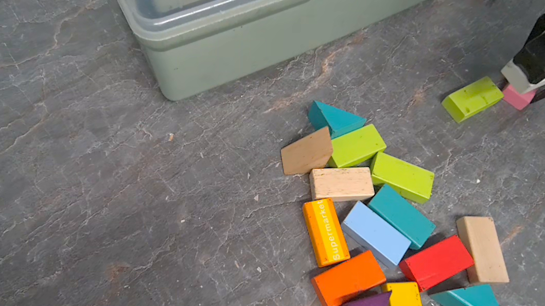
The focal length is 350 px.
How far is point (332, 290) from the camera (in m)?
0.305
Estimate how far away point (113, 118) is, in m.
0.378
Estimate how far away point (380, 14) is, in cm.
42.6
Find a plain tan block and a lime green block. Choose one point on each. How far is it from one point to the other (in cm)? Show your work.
Plain tan block: at (339, 184), depth ≈ 34.4 cm
Lime green block: at (394, 172), depth ≈ 35.1 cm
Gap in the image plane ≈ 5.9 cm
Depth gap = 35.1 − 34.4 = 0.7 cm
Straight-line distance = √(gap in the image plane² + depth gap²) = √(5.9² + 0.7²) = 5.9 cm
